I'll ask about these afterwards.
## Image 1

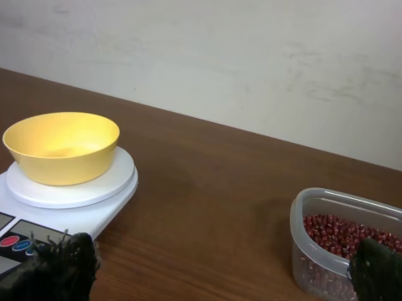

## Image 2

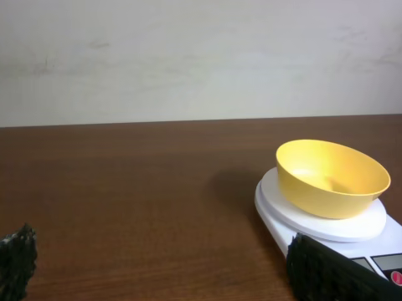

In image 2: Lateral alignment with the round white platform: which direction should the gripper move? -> Right.
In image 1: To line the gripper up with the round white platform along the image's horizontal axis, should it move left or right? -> Left.
